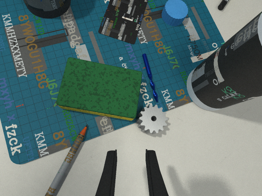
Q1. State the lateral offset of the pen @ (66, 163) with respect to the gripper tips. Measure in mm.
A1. 72mm left to line up with the pen @ (66, 163).

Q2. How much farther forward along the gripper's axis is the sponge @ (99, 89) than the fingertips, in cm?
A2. 10.3cm along the approach axis.

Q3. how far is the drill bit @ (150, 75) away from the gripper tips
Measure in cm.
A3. Distance is 14.6cm.

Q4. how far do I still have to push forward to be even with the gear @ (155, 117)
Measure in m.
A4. 0.095m or so.

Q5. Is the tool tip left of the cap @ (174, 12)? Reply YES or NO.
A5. YES

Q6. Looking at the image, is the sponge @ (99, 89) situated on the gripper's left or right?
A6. The answer is left.

